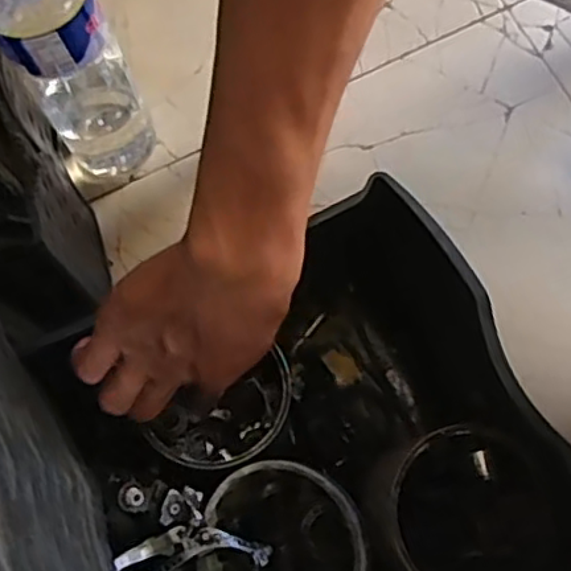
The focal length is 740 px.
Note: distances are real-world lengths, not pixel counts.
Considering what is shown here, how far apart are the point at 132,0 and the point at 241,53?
18.61 inches

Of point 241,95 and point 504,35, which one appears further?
point 504,35

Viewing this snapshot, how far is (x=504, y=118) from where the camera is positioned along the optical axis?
2.222 feet

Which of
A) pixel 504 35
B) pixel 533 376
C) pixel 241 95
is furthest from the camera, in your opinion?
pixel 504 35

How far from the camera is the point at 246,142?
0.329m

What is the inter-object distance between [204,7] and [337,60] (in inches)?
18.50

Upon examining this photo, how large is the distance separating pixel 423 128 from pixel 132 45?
0.970 feet

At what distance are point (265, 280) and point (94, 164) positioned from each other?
35.6 cm

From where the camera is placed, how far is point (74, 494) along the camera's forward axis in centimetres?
37.6

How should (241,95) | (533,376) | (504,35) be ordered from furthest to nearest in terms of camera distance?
(504,35)
(533,376)
(241,95)

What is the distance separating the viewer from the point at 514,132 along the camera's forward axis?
2.210 feet

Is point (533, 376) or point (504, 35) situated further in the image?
point (504, 35)

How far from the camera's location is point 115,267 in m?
0.666

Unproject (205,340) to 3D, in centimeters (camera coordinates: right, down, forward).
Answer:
(-4.1, 2.8, 38.3)

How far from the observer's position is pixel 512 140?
672mm

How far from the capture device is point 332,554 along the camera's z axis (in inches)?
18.18

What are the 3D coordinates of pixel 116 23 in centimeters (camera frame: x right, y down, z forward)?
(-16.4, -25.7, 72.7)

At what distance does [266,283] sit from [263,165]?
0.192ft

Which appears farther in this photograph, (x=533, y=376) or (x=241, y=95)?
(x=533, y=376)

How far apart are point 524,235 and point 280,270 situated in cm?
36.2

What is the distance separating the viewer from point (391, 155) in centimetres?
67.1

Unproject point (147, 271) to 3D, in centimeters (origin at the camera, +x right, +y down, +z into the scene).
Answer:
(-7.2, -0.8, 38.9)

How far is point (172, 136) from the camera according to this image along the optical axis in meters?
0.688
